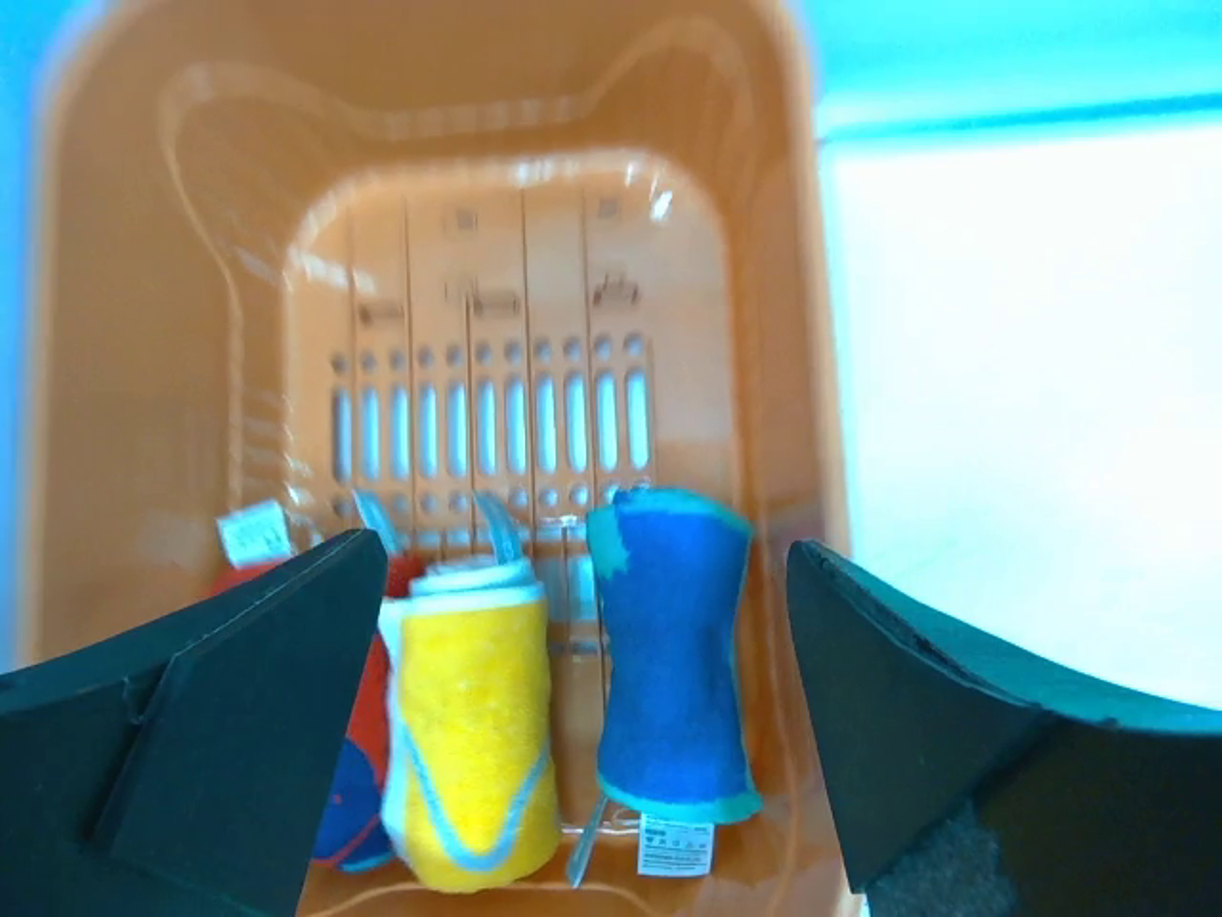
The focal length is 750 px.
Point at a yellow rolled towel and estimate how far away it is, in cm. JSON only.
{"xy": [468, 734], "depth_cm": 30.9}
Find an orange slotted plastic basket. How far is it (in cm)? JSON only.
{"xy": [802, 344], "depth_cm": 24.9}
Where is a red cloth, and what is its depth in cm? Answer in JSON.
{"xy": [359, 755], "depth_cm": 32.9}
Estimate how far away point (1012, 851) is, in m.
0.066
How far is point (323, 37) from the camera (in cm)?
31.1
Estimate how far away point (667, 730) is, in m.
0.307
